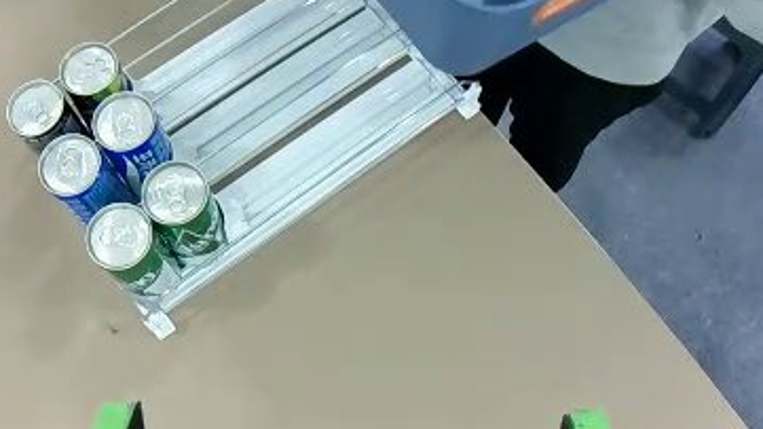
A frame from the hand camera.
[request] The blue bin at column 470, row 9 is how far from the camera (m)? Tell me briefly.
[reply] Maybe 0.462 meters.
[request] Hey, how wide's the green can at column 182, row 206 (m)? Tell me briefly.
[reply] About 0.050 meters across.
